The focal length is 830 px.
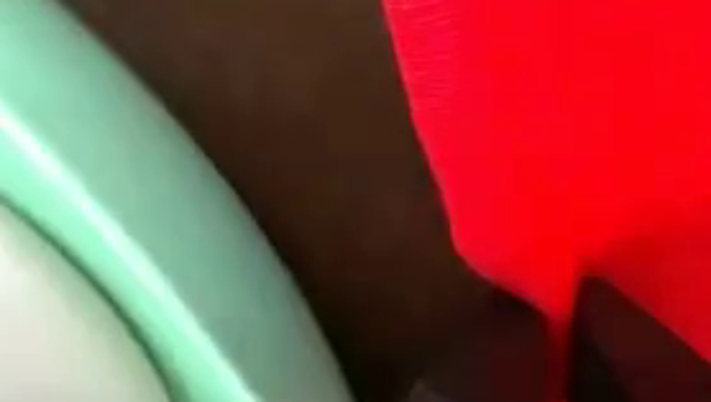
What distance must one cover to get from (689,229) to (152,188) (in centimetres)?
6.7

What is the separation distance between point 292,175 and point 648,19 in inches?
2.71

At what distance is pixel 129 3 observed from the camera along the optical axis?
0.460 ft

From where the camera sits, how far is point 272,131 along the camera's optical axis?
0.14 metres

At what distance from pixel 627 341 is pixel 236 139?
3.30 inches

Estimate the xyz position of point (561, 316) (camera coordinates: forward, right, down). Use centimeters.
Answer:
(9.2, 2.3, 1.3)

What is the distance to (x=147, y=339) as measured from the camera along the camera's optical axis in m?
0.18

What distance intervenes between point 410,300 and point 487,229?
0.140 ft

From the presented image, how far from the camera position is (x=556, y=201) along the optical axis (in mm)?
103

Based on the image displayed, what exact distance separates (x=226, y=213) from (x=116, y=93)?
0.83 inches

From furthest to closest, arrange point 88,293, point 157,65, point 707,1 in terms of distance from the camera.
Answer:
point 88,293, point 157,65, point 707,1

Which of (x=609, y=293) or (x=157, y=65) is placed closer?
(x=609, y=293)

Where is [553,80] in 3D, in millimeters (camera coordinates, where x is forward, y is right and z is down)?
(99, 24, -15)

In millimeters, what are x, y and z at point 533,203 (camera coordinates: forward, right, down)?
(104, 23, 0)

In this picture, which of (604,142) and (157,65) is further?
(157,65)

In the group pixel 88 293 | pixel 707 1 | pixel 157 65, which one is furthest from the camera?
pixel 88 293

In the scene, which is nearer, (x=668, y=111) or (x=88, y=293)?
(x=668, y=111)

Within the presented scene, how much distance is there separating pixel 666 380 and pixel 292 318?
0.203ft

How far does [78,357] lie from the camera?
0.515 ft

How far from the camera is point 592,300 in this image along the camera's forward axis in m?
0.09

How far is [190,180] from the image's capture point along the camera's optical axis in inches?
4.37

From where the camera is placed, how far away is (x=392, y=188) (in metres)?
0.13

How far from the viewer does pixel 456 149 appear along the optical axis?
10.4 centimetres
